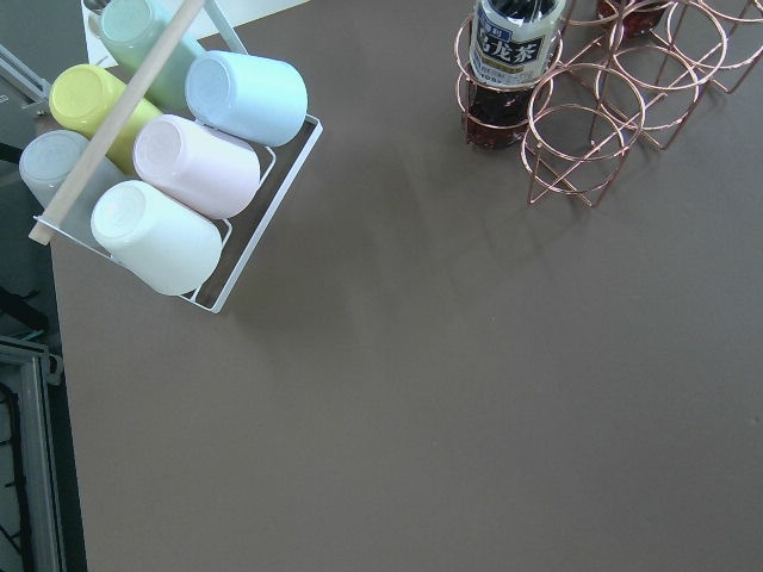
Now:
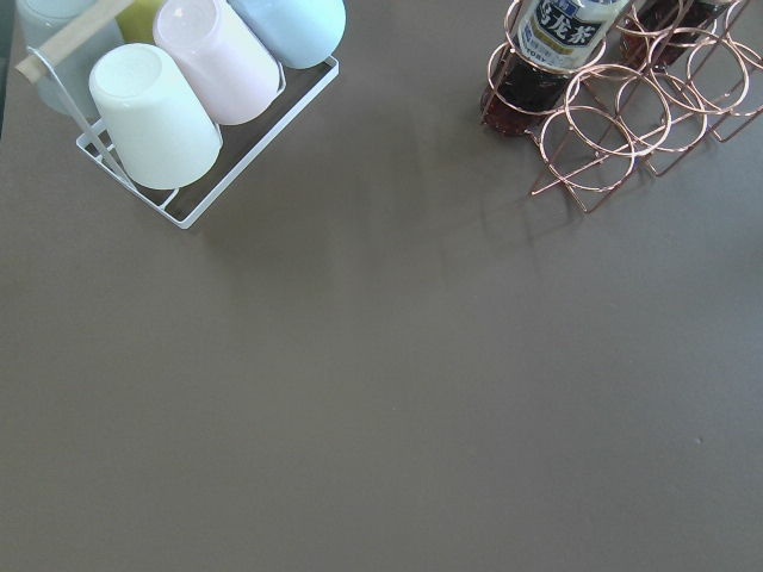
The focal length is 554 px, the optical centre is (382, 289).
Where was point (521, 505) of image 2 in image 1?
[575, 517]
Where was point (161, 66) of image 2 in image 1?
[145, 198]
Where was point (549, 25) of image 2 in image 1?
[491, 52]
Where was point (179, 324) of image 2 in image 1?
[228, 401]
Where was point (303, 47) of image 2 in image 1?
[274, 129]
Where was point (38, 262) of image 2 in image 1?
[104, 370]
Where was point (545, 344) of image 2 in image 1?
[572, 352]
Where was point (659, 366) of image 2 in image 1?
[698, 350]
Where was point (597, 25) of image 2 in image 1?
[538, 41]
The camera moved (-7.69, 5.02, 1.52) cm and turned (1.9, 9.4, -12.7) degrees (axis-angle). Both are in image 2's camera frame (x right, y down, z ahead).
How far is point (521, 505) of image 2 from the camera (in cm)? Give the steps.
Same point in image 1: (575, 517)
Lens distortion: small
With the camera's turn undone = (575, 517) rotated by (-1.9, -9.4, 12.7) degrees = (426, 557)
Shift in x = 426 - 521 = -95 px
Pixels from centre = 426 - 382 = 44 px
Depth = (focal length × move right - pixels from centre × move ahead) / shift = (554 × (-7.69) - 44 × 1.52) / (-95) = (-4260.26 - 66.88) / (-95) = -4327.14 / (-95) = 45.5 cm
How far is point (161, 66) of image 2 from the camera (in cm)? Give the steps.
Same point in image 1: (145, 198)
Lens distortion: small
With the camera's turn undone = (145, 198) rotated by (-1.9, -9.4, 12.7) degrees = (58, 145)
Shift in x = 58 - 161 = -103 px
Pixels from centre = 58 - 382 = -324 px
Depth = (focal length × move right - pixels from centre × move ahead) / shift = (554 × (-7.69) - (-324) × 1.52) / (-103) = (-4260.26 - (-492.48)) / (-103) = -3767.78 / (-103) = 36.6 cm
